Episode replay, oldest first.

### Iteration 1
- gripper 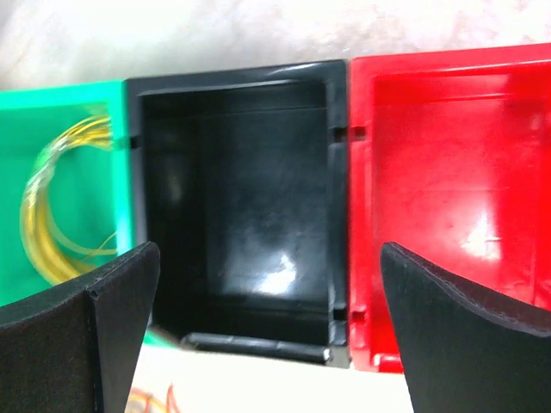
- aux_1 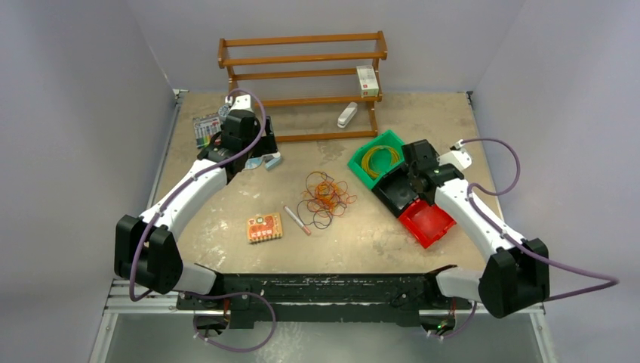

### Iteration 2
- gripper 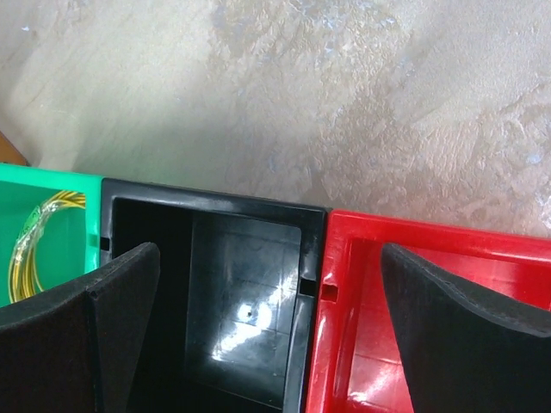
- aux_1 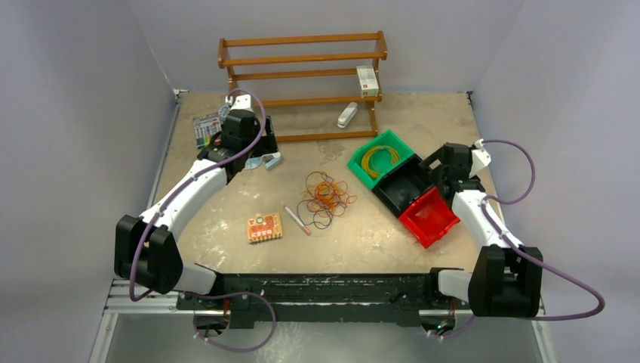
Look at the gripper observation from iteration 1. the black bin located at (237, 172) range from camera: 275 mm
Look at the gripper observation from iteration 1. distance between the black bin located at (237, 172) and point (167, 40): 112 mm
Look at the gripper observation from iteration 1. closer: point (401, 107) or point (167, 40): Point (401, 107)
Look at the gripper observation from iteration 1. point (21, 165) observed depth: 260 mm
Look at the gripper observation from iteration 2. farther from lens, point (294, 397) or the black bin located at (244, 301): The black bin located at (244, 301)
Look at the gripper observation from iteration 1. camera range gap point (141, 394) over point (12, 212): 59 mm
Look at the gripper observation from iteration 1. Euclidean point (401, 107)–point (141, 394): 308 mm
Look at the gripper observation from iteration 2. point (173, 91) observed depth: 267 mm
